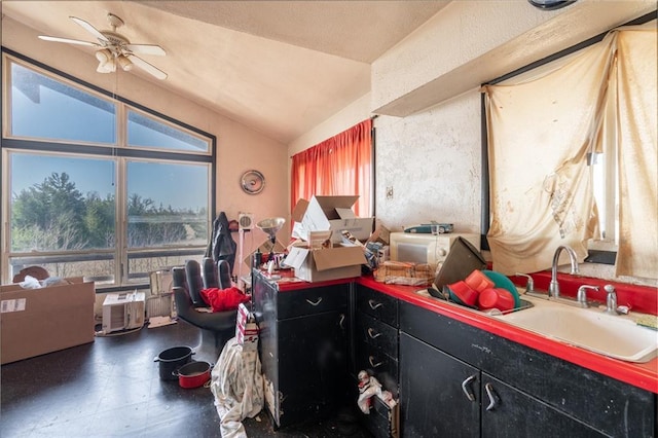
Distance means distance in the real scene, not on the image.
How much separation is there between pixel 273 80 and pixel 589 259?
2754 mm

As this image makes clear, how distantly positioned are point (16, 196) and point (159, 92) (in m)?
2.10

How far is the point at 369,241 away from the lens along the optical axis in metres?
2.19

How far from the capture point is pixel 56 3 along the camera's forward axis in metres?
2.74

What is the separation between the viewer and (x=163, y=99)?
4.12 m

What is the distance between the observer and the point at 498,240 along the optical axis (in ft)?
5.36

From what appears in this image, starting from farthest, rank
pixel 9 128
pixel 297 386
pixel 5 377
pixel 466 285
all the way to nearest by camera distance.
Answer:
1. pixel 9 128
2. pixel 5 377
3. pixel 297 386
4. pixel 466 285

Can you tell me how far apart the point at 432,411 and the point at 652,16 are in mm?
1753

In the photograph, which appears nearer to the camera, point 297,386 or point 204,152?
point 297,386

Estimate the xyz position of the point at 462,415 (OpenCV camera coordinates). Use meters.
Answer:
(0.53, 0.79, 1.17)

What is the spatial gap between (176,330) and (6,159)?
9.08 feet

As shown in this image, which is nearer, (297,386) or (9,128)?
(297,386)

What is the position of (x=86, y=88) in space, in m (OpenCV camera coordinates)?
(-3.09, -1.66, 3.73)

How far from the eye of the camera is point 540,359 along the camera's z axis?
92cm

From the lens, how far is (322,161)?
3.56 metres

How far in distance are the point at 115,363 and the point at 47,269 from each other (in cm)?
182

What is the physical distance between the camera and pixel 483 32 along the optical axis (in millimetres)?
1341

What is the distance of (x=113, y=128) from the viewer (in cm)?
387

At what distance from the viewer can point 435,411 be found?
129 centimetres

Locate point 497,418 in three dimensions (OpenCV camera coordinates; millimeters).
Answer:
(599, 713, 1041)

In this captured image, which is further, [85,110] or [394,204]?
[85,110]

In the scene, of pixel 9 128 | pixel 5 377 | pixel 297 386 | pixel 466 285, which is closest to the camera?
pixel 466 285

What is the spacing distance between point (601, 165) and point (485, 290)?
0.70m
